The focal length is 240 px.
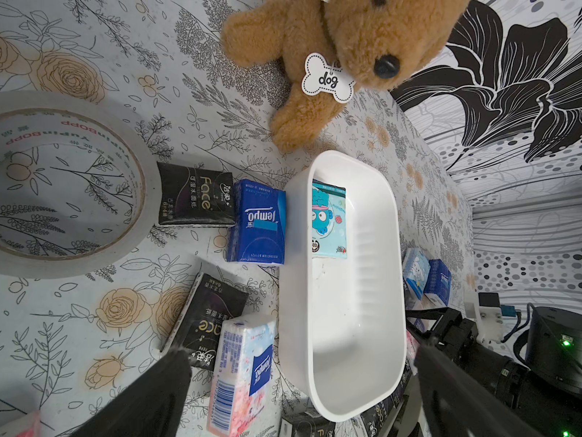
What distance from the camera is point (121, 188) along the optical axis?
19.7cm

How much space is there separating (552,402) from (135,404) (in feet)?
1.204

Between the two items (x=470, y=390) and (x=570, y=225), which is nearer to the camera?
(x=470, y=390)

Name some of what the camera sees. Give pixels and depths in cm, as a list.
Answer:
- tape roll (43, 181): 17.0 cm
- teal pocket tissue packet (329, 220): 25.0 cm
- dark blue packet (257, 223): 23.3 cm

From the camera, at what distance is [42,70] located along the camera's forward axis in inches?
7.01

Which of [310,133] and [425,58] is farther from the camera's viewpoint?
[310,133]

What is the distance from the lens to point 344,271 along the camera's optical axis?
34.2cm

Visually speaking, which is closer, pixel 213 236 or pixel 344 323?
pixel 213 236

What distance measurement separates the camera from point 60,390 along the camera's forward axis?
6.31 inches

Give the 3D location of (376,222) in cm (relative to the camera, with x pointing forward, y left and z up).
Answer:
(34.1, -12.0, -0.6)

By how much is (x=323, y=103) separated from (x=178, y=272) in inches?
8.46

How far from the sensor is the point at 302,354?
0.697 ft

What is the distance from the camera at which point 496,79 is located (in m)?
0.462

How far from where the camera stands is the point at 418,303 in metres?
0.449

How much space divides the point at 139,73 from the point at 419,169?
548mm

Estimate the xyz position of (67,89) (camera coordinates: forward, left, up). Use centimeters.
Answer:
(18.5, 16.4, 8.8)

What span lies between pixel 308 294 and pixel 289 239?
0.059m

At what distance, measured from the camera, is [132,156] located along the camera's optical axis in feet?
0.546
